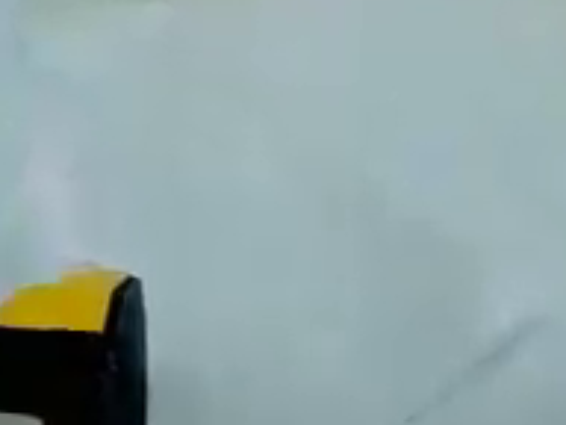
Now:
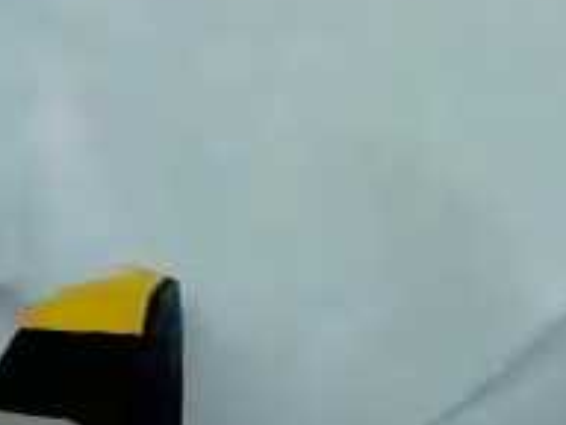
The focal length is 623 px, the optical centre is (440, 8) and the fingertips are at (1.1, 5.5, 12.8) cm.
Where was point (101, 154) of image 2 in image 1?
[85, 199]
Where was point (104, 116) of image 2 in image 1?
[87, 164]
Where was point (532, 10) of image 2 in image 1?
[490, 38]
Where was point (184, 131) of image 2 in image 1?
[161, 174]
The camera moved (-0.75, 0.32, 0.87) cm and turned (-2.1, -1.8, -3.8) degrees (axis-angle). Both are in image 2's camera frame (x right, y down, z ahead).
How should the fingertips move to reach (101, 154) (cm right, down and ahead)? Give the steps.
Same point in image 1: (85, 199)
Lens distortion: too large to triangulate
Depth by eye ≈ 16.5 cm
Right of the camera ≈ -10.3 cm
Down from the camera ≈ 4.4 cm
From the fingertips = (right, down, depth) - fingertips = (-10.3, 4.4, 16.5) - (1.1, 5.5, 12.8) = (-11.4, -1.1, 3.7) cm
Would closing now pinch that exact spot? no
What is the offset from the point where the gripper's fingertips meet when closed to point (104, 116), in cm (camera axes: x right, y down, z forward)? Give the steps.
Same point in image 1: (87, 164)
Lens distortion: too large to triangulate
Depth by eye ≈ 18.3 cm
Right of the camera ≈ -11.1 cm
Down from the camera ≈ 3.6 cm
From the fingertips = (right, down, depth) - fingertips = (-11.1, 3.6, 18.3) - (1.1, 5.5, 12.8) = (-12.2, -1.9, 5.5) cm
Would closing now pinch that exact spot? no
